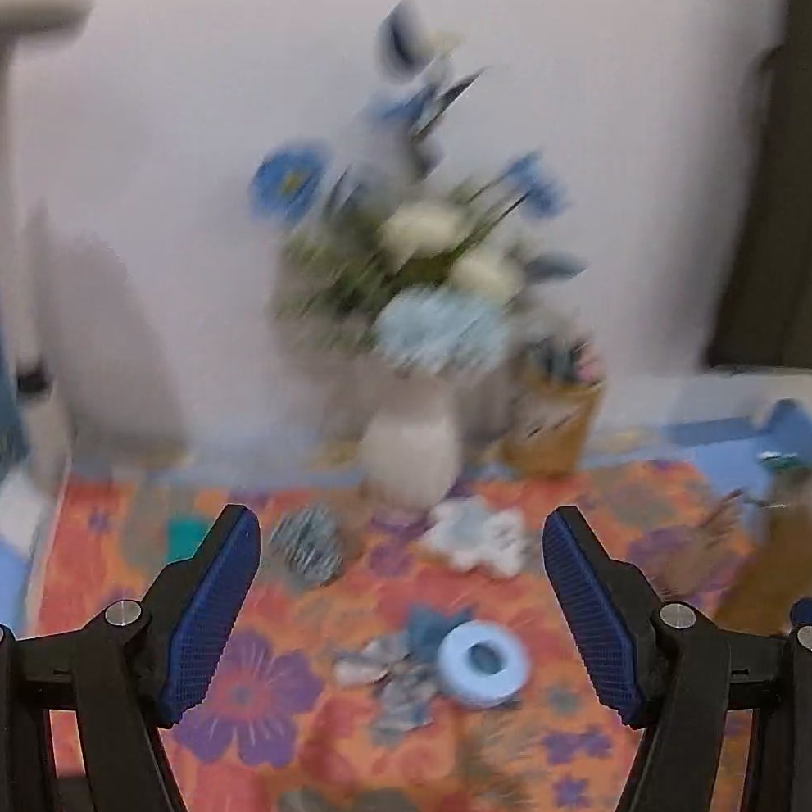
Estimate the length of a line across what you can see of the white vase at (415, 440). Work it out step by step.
True size ≈ 8.6 cm
Endpoints: (366, 429), (462, 452)
Size in the image = √((462 − 366)² + (452 − 429)²) = 99 px
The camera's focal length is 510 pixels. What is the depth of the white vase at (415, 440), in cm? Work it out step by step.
Depth = focal length × true size / size in the image = 510 × 8.6 / 99 = 44.3 cm
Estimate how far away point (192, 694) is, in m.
0.068
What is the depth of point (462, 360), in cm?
37.1
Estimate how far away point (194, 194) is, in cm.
39.0
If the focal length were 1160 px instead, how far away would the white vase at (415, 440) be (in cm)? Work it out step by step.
Depth = focal length × true size / size in the image = 1160 × 8.6 / 99 = 100.8 cm
